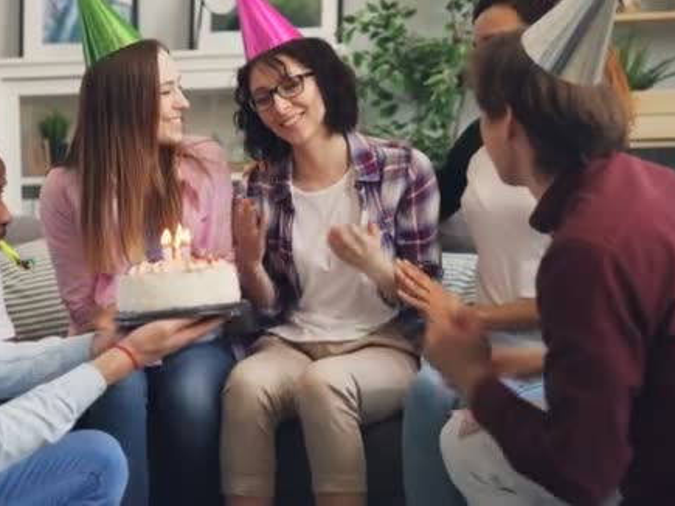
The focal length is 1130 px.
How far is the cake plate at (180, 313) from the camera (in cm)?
190.8
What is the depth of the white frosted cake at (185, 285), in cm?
192.5
